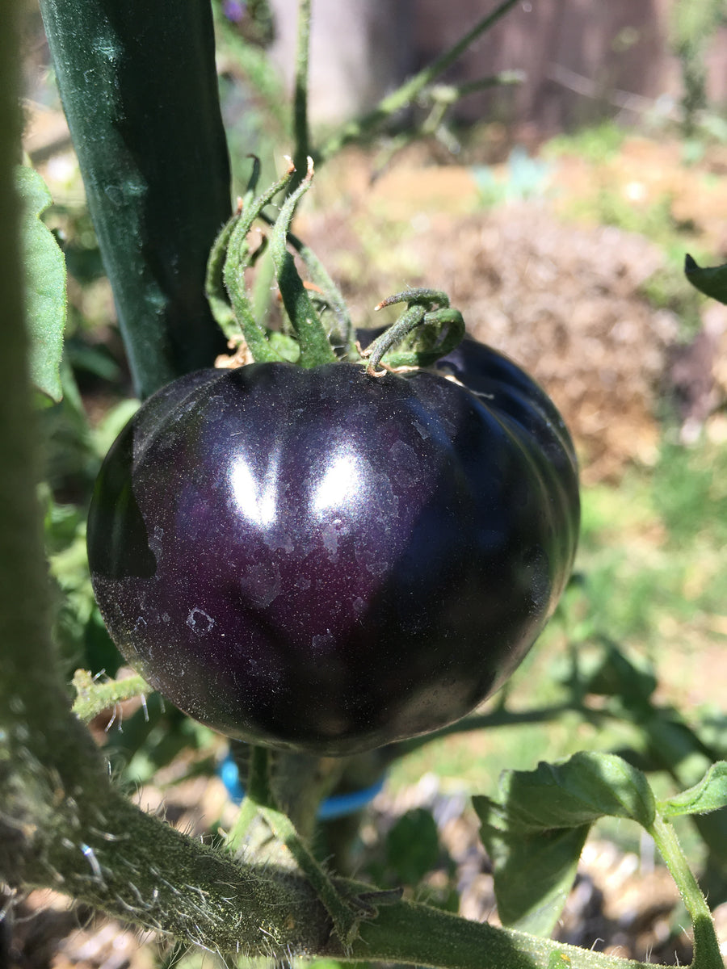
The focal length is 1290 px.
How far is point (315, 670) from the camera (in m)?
0.192
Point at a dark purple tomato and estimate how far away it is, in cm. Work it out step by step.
Location: (336, 546)
Opposite edges: (96, 585), (577, 503)
Apparent span = sqrt((577 - 96)**2 + (585 - 503)**2) = 488 px
True span ~ 7.4 cm
Distance from the camera = focal length * true span / apparent span = 1290 * 7.4 / 488 = 19.6 cm
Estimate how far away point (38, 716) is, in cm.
15.2
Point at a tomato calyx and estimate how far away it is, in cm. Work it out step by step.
Location: (312, 299)
Opposite edges: (212, 250), (436, 358)
Apparent span = sqrt((436 - 212)**2 + (358 - 250)**2) = 249 px
True span ~ 4.2 cm
Distance from the camera = focal length * true span / apparent span = 1290 * 4.2 / 249 = 21.8 cm
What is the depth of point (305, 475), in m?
0.192
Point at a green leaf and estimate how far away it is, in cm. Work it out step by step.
Location: (40, 284)
Opposite edges: (29, 168), (56, 402)
Apparent span = sqrt((56 - 29)**2 + (402 - 168)**2) = 236 px
True span ~ 3.5 cm
Distance from the camera = focal length * true span / apparent span = 1290 * 3.5 / 236 = 19.1 cm
